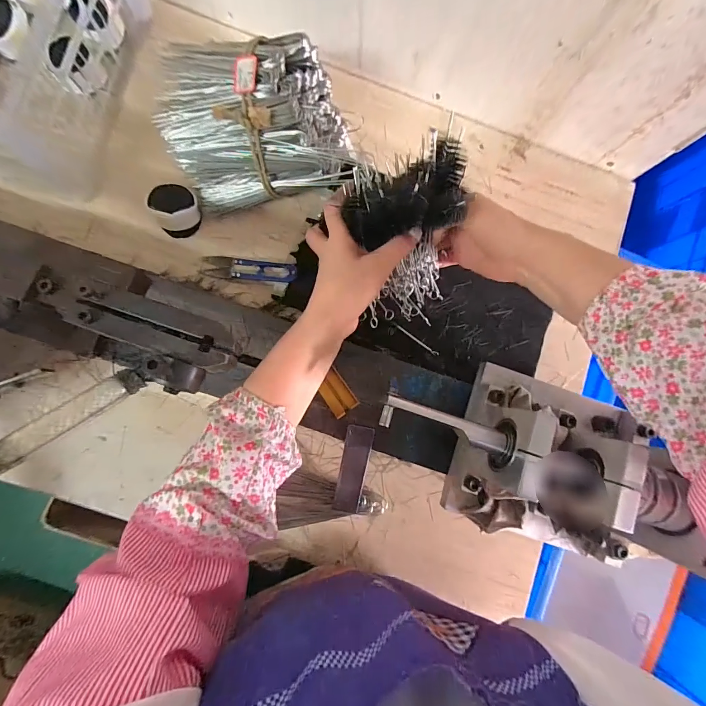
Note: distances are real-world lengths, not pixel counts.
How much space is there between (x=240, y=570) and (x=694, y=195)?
115.5cm

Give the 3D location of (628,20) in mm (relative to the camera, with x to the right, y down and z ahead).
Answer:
(244, -294, 306)

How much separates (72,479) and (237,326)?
9.79 inches

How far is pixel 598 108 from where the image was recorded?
15.41 inches

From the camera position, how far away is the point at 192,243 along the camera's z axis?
16.13 inches

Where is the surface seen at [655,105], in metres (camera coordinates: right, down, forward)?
(0.322, -0.263, 0.367)

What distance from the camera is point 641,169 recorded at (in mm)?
444

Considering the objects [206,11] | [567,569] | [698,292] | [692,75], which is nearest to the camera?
[698,292]

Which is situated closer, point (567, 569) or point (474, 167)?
point (474, 167)

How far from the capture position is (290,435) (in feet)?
0.934

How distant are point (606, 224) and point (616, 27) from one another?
0.212 metres

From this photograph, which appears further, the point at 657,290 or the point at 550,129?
the point at 550,129

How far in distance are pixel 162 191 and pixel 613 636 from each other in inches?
40.52

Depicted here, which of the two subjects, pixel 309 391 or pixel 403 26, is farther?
pixel 403 26

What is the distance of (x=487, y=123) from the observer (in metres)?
0.454

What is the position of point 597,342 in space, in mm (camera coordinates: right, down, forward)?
(185, -8, 262)

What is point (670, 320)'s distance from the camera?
0.237 m

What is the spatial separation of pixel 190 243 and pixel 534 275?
373 millimetres

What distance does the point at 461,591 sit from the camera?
0.399 meters

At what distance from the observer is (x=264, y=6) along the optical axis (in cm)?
40.0

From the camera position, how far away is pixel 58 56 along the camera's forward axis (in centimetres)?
33.8

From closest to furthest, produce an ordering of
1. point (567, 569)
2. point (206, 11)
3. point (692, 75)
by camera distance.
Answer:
1. point (692, 75)
2. point (206, 11)
3. point (567, 569)

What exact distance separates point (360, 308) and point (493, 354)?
20.3cm
